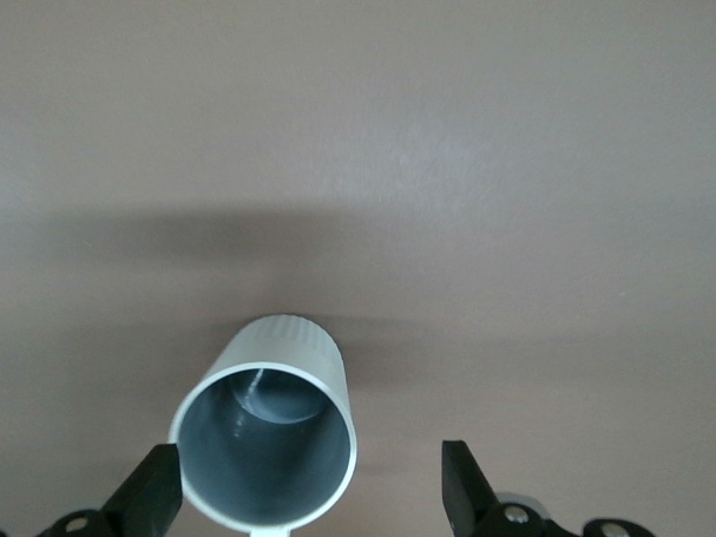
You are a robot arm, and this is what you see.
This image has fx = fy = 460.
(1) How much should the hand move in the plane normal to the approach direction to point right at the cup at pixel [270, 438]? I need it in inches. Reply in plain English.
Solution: It's 1.3 inches to the left and 1.9 inches down.
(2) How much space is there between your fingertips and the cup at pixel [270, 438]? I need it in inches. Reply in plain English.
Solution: About 5.0 inches from the cup at pixel [270, 438].
